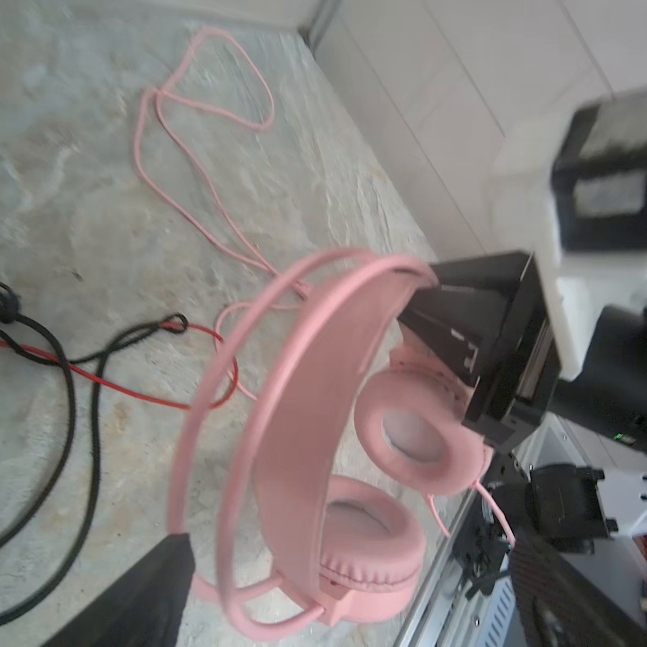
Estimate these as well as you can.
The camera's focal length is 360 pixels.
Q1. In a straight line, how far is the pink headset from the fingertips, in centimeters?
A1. 10.5 centimetres

